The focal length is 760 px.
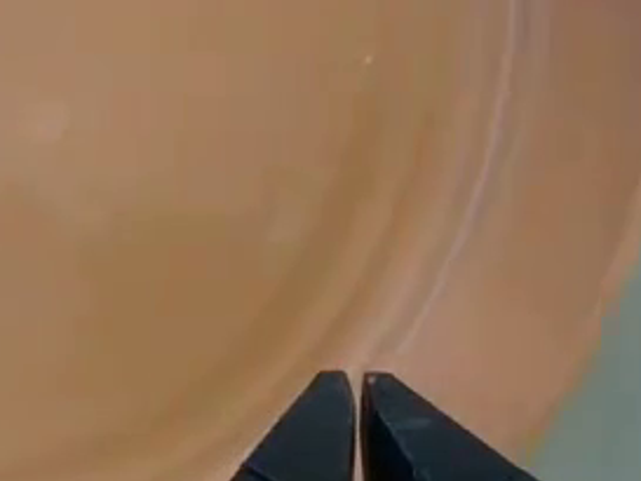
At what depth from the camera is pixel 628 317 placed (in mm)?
160

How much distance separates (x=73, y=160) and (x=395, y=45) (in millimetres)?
68

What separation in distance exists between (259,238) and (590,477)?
0.089 meters

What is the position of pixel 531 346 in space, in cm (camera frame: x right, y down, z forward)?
(3.8, 1.9, 13.5)

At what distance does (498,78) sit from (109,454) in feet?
0.346

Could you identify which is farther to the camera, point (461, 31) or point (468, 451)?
point (461, 31)

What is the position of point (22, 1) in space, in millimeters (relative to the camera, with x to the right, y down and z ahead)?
(-61, -48, 155)

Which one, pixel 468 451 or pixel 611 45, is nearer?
pixel 468 451

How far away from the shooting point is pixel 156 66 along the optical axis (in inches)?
6.04

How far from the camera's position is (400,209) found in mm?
145

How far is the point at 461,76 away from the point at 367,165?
2.4 cm

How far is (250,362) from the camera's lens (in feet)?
0.485

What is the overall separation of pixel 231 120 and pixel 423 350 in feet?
0.193

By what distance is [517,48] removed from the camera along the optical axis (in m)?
0.143

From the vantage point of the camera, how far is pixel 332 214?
147 millimetres

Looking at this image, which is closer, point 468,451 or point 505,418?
point 468,451

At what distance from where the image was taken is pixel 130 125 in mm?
153

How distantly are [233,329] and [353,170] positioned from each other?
1.54 inches

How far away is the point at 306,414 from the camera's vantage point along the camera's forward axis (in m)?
0.087

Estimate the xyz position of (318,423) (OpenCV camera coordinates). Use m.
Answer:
(0.000, 0.021, 0.084)

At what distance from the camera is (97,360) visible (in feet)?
0.500
